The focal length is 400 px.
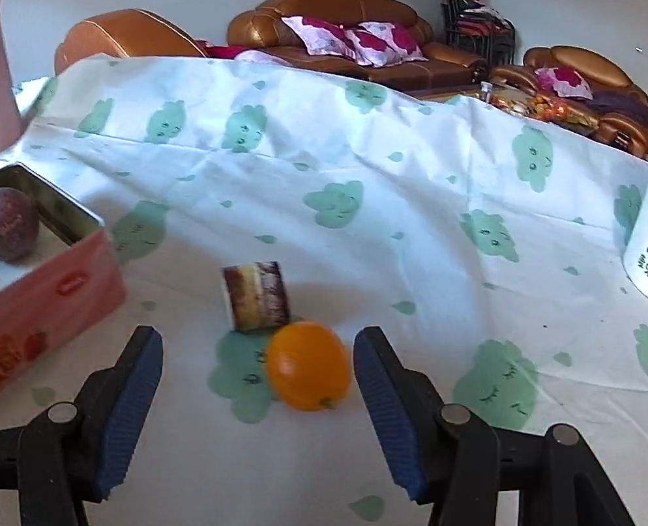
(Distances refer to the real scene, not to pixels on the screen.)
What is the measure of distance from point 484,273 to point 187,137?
0.303 meters

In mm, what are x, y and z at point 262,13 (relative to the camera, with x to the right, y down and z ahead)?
(-357, -1669, 2283)

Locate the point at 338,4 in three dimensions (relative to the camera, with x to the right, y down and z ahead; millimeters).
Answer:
(186, -1951, 2602)

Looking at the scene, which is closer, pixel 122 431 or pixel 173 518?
pixel 122 431

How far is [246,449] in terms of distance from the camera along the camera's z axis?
0.150 metres

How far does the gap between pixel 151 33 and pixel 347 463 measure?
142.5cm

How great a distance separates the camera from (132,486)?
127 millimetres

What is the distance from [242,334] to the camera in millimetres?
198

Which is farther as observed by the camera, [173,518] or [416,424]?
[173,518]

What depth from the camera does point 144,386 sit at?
92 millimetres

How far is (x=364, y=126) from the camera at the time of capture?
357 mm

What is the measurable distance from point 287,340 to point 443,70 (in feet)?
10.240

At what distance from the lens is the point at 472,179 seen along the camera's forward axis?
342mm

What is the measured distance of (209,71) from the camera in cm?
39.5

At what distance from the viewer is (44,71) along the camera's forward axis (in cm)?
169.5

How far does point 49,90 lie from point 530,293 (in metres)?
0.573
